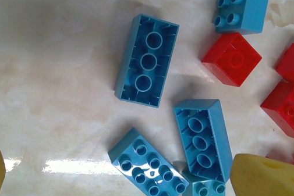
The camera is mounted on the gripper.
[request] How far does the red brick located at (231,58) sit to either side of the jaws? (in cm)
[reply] 9.1 cm to the right
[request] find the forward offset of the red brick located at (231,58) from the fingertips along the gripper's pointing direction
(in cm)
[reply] about 10.2 cm
